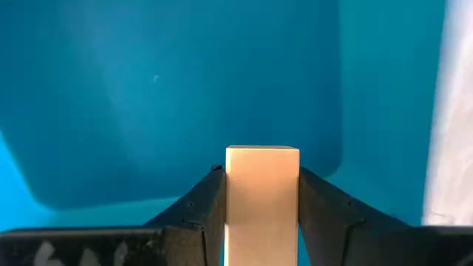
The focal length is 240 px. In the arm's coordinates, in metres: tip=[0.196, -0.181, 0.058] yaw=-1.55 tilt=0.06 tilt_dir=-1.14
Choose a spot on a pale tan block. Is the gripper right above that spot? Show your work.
Pale tan block: at (263, 193)
Where the gripper would land: (260, 176)
Offset right in the picture: about -0.001 m
Offset up in the picture: about 0.000 m
Picture right, in the arm's axes = (cos(yaw), sin(yaw)) = (cos(-1.55), sin(-1.55)) = (0.021, -1.000)
Picture up, in the arm's axes = (-sin(yaw), cos(yaw)) = (1.000, 0.021)
Move = offset right * picture right + offset up * picture up = -0.001 * (0.021, -1.000) + 0.000 * (1.000, 0.021) = (0.000, 0.001) m
Goal = tip + move = (0.196, -0.181) + (0.000, 0.001) = (0.196, -0.180) m
Distance to move = sqrt(0.000^2 + 0.001^2) = 0.001 m
Lined up (within 0.02 m)? 0.001 < 0.02, so yes
